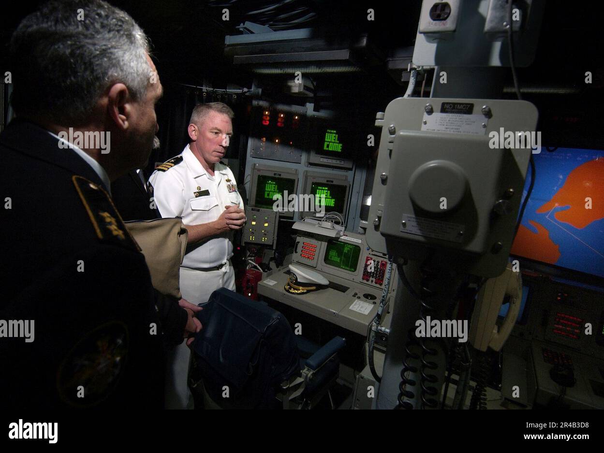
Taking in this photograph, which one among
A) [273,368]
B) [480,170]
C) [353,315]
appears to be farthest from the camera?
[353,315]

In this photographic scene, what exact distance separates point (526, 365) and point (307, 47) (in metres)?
2.69

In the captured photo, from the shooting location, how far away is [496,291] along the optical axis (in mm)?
1136

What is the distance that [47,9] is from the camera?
764 mm

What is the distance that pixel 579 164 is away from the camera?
2.49 meters

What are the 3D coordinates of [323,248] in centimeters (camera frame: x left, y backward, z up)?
(-22, -307, -23)

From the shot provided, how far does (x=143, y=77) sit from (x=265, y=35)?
6.12 feet

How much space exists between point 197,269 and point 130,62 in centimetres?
177

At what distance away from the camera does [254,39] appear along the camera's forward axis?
2.46m

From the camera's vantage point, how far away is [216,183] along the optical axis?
8.37ft

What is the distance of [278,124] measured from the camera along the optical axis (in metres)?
3.62

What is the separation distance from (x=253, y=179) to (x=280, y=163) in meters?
0.41

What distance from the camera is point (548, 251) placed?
2.62m

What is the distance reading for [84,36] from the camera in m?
0.77

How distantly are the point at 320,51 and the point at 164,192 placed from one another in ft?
5.28

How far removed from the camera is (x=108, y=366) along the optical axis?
2.20ft

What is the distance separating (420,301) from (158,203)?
2010 mm

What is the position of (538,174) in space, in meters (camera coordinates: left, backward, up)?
(-2.14, -2.66, 0.47)

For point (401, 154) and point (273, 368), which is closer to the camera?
point (401, 154)

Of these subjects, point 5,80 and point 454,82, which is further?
point 5,80

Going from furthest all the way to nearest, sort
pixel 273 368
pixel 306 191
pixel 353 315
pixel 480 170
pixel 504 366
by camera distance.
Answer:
pixel 306 191 > pixel 353 315 > pixel 504 366 > pixel 273 368 > pixel 480 170

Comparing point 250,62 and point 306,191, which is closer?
point 250,62

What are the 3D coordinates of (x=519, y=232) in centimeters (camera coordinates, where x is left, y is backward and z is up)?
(-204, -276, -6)
